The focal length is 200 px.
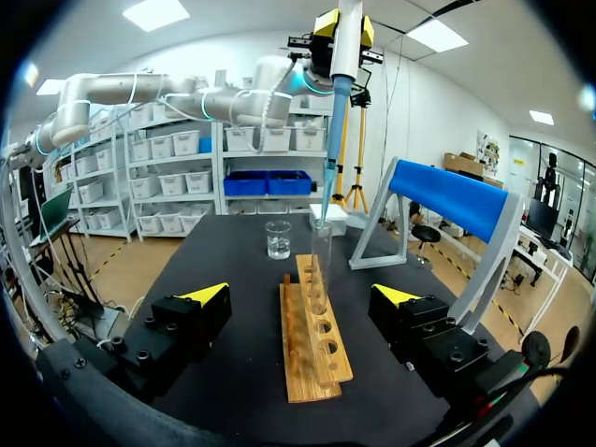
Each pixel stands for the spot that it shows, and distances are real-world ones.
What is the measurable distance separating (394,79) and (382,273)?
2.859 m

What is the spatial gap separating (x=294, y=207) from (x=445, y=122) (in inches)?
113.40

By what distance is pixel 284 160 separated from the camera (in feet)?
7.579

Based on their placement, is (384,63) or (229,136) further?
(384,63)

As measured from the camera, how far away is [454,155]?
2.228 metres

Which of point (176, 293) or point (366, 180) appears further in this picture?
point (366, 180)

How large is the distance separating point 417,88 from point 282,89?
2.981 meters

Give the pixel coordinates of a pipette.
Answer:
(344,45)

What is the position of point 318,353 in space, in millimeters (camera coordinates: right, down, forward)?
(21, 139, 178)

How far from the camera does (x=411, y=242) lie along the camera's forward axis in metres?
2.165

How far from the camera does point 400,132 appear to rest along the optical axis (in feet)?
7.514

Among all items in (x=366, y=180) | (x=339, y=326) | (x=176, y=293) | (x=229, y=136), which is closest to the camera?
(x=339, y=326)

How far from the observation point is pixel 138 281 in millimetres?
1301

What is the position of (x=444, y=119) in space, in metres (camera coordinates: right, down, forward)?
(2.414, -1.702, 2.233)

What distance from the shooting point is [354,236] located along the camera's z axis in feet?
2.044

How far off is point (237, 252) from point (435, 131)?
3318mm

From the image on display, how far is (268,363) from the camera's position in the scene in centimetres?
23.4

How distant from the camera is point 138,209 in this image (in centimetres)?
185.9
